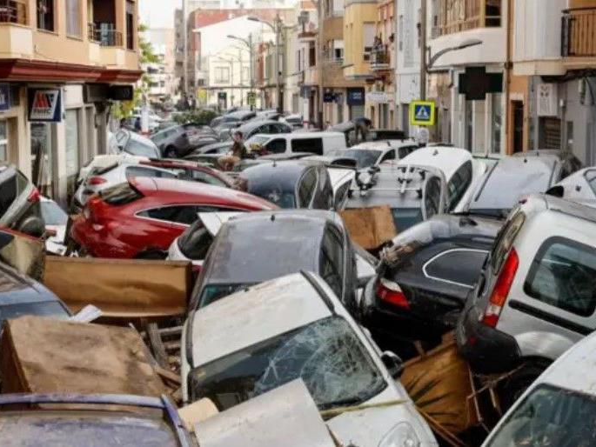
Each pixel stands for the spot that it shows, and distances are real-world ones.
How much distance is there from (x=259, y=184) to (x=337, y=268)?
8084 millimetres

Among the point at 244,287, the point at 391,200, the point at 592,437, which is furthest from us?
the point at 391,200

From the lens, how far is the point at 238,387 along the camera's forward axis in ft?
25.5

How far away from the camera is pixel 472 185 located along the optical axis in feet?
65.5

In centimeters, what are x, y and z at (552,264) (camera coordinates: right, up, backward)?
(159, -26, -853)

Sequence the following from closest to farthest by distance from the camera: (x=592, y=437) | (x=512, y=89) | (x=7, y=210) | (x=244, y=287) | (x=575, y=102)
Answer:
(x=592, y=437)
(x=244, y=287)
(x=7, y=210)
(x=575, y=102)
(x=512, y=89)

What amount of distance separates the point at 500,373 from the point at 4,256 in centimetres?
547

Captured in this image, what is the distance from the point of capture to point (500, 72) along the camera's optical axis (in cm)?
3384

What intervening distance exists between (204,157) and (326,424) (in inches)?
1125

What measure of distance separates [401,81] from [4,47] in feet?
97.7

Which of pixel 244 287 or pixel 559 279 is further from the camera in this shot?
pixel 244 287

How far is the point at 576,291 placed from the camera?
8.60 m

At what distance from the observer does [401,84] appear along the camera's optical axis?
2017 inches

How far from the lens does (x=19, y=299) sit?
32.6 feet

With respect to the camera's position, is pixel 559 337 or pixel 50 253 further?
pixel 50 253

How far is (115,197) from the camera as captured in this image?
1560 cm

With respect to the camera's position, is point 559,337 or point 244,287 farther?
point 244,287

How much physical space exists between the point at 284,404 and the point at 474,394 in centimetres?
219

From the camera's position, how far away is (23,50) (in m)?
23.8

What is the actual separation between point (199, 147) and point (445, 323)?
3445cm

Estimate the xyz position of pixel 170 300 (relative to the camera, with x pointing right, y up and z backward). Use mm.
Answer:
(-1103, -669, -11770)

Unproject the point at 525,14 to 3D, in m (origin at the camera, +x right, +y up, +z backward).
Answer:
(4.86, 4.47, -29.07)

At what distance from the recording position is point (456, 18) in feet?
119
